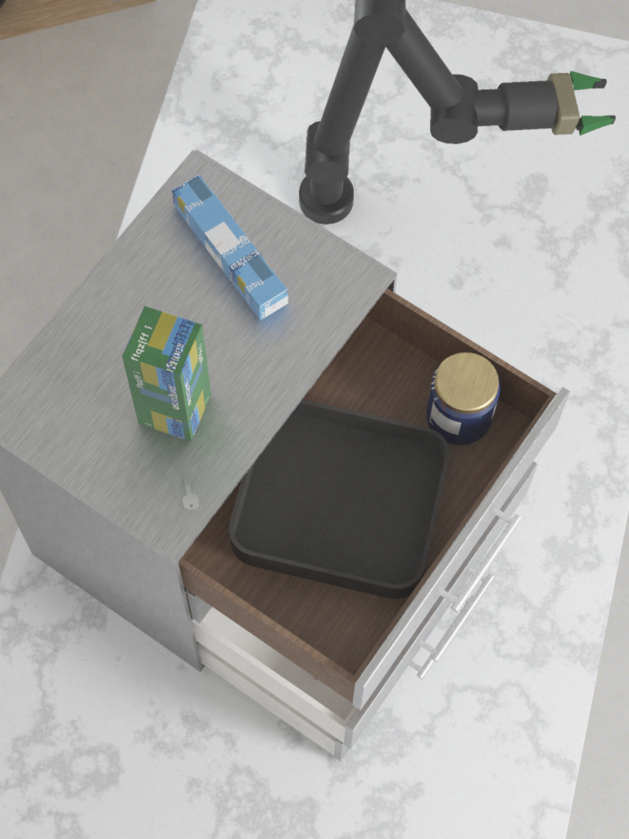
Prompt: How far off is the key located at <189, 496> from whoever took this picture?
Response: Estimated at 1.98 m.

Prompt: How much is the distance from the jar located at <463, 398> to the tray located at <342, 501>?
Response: About 0.21 m.

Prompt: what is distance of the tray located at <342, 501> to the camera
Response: The camera is 2.12 m from the tray located at <342, 501>.

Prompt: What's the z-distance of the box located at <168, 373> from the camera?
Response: Somewhere near 1.84 m.

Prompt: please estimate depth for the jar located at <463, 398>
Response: About 2.05 m.

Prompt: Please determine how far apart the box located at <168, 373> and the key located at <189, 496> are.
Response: Just about 0.21 m.

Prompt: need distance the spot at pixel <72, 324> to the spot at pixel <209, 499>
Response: Roughly 0.29 m in a straight line.

